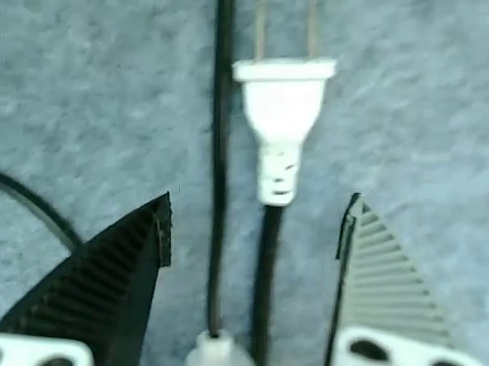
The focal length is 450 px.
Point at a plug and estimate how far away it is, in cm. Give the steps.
Location: (282, 89)
Opposite edges: (242, 87), (319, 112)
Size in pixels = sqrt((319 - 242)^2 + (112 - 87)^2) = 81 px
Actual size: about 1.9 cm
Depth = focal length * actual size / size in pixels = 450 * 1.9 / 81 = 10.6 cm
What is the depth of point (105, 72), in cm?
12.5
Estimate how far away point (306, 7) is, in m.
0.115
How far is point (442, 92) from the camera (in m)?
0.116
